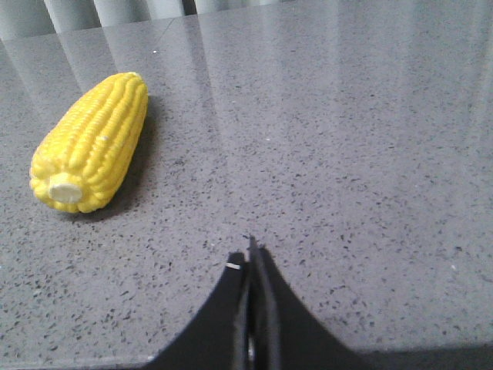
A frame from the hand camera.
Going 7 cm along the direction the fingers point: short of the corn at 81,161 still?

Yes

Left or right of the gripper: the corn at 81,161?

left

